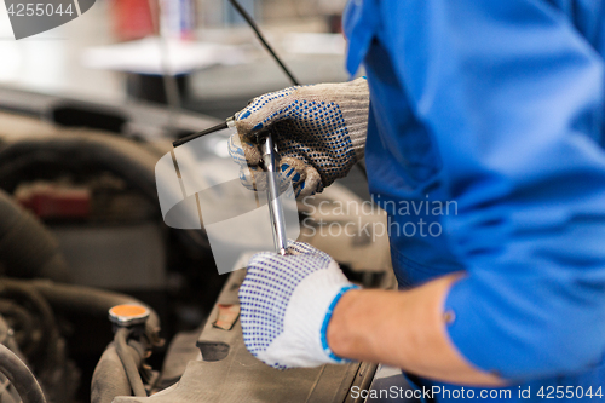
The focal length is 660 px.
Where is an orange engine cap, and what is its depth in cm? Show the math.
Position in the image: (128, 314)
Endpoints: (109, 315), (148, 314)
Span in pixels = √((148 - 109)² + (315 - 314)²) = 39 px
Real span ≈ 5.1 cm
Distance from the camera = focal length × real span / span in pixels = 660 × 5.1 / 39 = 86.3 cm
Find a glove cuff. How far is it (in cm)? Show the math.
Position in the image: (356, 113)
Endpoints: (353, 80), (358, 161)
Span in pixels = √((358 - 353)² + (161 - 80)²) = 81 px
Real span ≈ 9.5 cm
Distance from the camera = focal length × real span / span in pixels = 660 × 9.5 / 81 = 77.4 cm
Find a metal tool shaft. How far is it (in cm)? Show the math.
Position in the image: (274, 196)
Endpoints: (266, 137), (282, 254)
Span in pixels = √((282 - 266)² + (254 - 137)²) = 118 px
Real span ≈ 12.7 cm
Distance from the camera = focal length × real span / span in pixels = 660 × 12.7 / 118 = 71.0 cm
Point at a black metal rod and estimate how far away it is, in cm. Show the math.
Position in the image: (200, 134)
Endpoints: (172, 144), (226, 124)
Span in pixels = √((226 - 172)² + (144 - 124)²) = 58 px
Real span ≈ 6.3 cm
Distance from the camera = focal length × real span / span in pixels = 660 × 6.3 / 58 = 71.7 cm
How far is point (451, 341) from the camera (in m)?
0.49
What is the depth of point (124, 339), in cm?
83.7
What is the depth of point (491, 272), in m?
0.48
